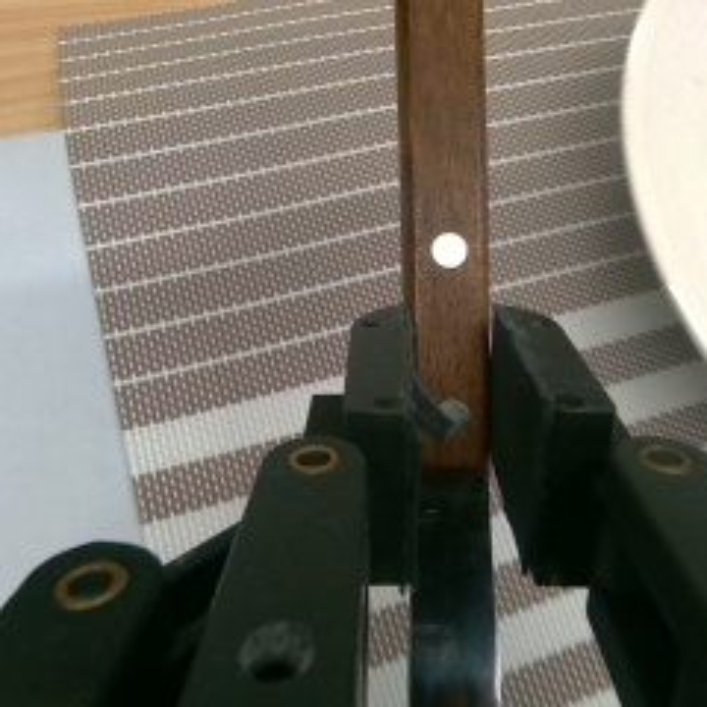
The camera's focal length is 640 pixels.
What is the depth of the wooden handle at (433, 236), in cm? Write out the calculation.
True size ~ 1.3 cm
Endpoints: (403, 238), (486, 235)
Size in pixels = sqrt((486 - 403)**2 + (238 - 235)**2) = 83 px
Distance = focal length * true size / size in pixels = 640 * 1.3 / 83 = 10.0 cm
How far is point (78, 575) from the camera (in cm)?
5.8
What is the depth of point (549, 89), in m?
0.202
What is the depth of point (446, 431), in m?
0.094
